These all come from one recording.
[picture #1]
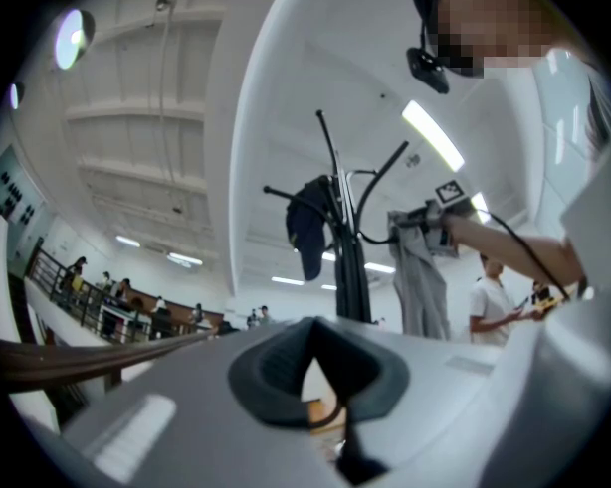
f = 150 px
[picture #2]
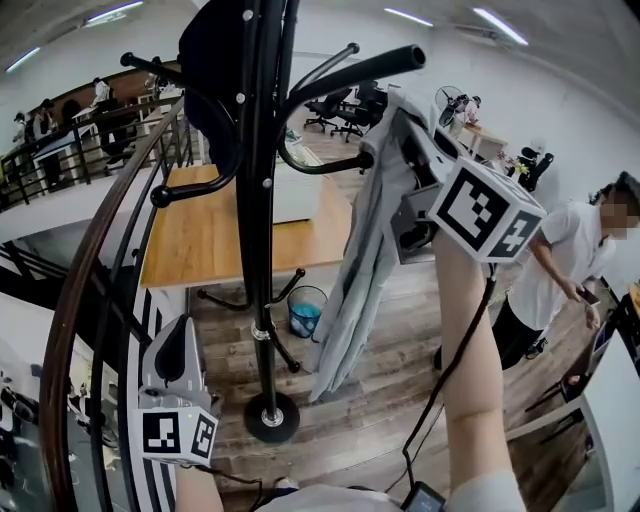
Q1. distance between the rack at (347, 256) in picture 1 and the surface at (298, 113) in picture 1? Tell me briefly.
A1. 2.5m or so.

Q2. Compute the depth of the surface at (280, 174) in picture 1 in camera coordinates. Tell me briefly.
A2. Somewhere near 2.7m.

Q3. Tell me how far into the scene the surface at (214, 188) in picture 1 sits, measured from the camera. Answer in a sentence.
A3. It's roughly 1.1m from the lens.

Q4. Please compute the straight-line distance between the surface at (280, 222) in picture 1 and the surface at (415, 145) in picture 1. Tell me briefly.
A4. About 3.3m apart.

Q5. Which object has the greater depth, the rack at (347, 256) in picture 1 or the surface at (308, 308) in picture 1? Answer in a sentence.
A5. The surface at (308, 308) in picture 1 is deeper.

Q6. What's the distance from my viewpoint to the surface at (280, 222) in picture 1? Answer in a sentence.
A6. I'd estimate 3.7m.

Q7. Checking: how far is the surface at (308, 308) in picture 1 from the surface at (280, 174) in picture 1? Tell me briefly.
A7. Somewhere around 5.5m.

